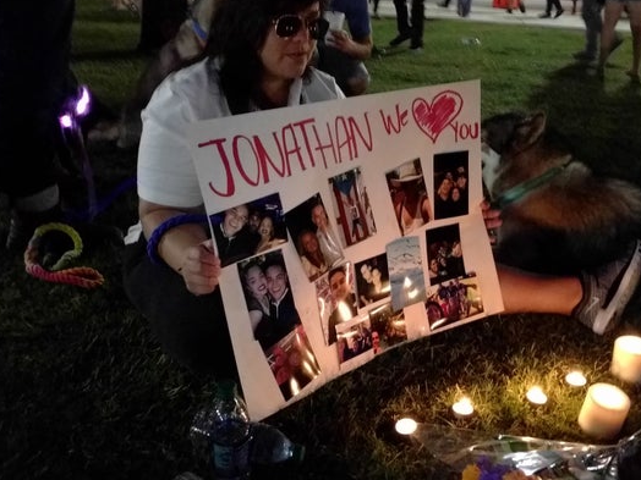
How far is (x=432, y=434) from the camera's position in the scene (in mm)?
1868

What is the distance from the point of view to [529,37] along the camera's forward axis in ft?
30.7

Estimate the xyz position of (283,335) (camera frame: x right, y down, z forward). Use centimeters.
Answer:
(-10, 25, 168)

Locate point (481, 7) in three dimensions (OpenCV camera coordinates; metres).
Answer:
(3.61, -5.21, 14.06)

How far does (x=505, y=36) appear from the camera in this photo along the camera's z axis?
9447mm

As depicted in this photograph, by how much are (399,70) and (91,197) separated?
4.37 m

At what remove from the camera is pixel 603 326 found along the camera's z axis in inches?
93.2

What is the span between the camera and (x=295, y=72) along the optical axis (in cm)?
179

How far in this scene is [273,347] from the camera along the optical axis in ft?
5.47

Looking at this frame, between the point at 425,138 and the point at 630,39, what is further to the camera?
the point at 630,39

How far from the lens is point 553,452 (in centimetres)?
172

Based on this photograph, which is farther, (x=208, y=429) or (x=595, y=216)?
(x=595, y=216)

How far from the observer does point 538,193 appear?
269 centimetres

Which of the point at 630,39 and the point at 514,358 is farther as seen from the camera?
the point at 630,39

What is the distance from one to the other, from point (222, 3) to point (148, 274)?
2.62 feet

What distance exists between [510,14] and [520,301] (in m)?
12.0

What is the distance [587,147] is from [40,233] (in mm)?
3713

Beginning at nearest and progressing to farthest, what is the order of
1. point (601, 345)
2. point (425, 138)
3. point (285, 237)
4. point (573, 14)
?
point (285, 237), point (425, 138), point (601, 345), point (573, 14)

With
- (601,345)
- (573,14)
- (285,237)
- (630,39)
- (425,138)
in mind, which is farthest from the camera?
(573,14)

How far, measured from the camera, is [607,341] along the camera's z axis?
2.39 metres

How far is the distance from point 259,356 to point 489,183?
1630 mm

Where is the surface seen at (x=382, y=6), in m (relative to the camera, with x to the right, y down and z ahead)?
(1.25, -4.73, 12.74)

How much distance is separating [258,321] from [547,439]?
0.98m
